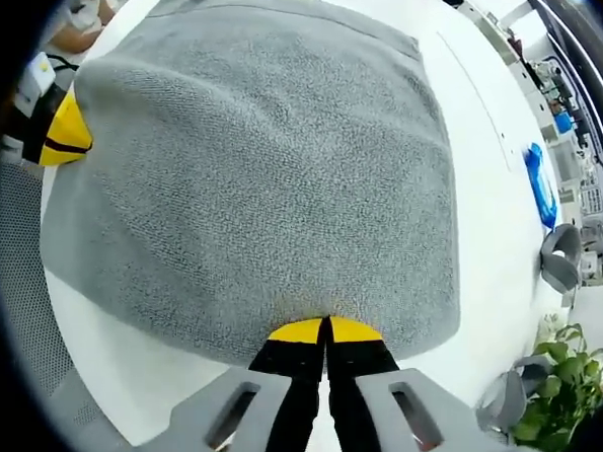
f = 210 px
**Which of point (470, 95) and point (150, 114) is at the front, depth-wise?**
Point (150, 114)

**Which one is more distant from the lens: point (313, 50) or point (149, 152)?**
Point (313, 50)

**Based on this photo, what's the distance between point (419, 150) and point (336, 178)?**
0.072 meters

